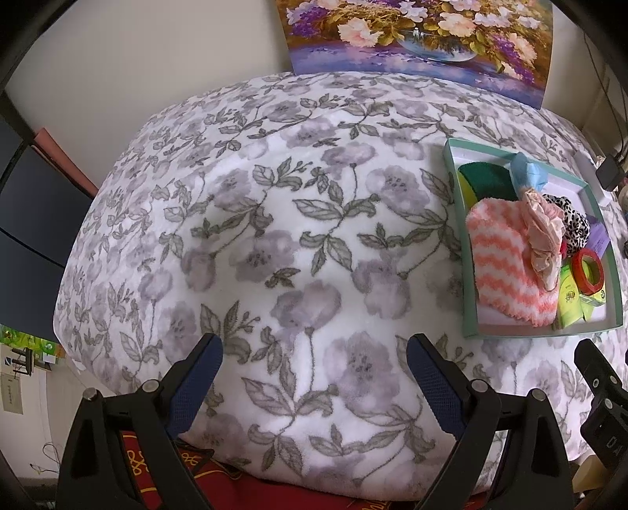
Please tell me the depth of pixel 241,282 as seen from the camera.
A) 51.3 centimeters
B) 235.7 centimeters
C) 110.0 centimeters
D) 23.9 centimeters
D) 23.9 centimeters

For pixel 288,196 and pixel 336,332, which is farther from the camera?
A) pixel 288,196
B) pixel 336,332
A) pixel 288,196

camera distance: pixel 450,387 less than pixel 464,364?
A) No
B) Yes
B) Yes

How far is pixel 346,324 from me, looking through this camera?
A) 38.5 centimeters
B) 72.3 centimeters
C) 20.5 centimeters
D) 135.7 centimeters
C) 20.5 centimeters

Taking depth into account, what's the distance between pixel 450,387 and pixel 464,364?
A) 7.8 centimeters
B) 4.3 centimeters
C) 14.1 centimeters
D) 2.4 centimeters
C) 14.1 centimeters

Can you tell how far pixel 247,346 is from the camera?
A) 10.4 centimeters
B) 5.0 centimeters
C) 2.4 centimeters
D) 21.4 centimeters
D) 21.4 centimeters

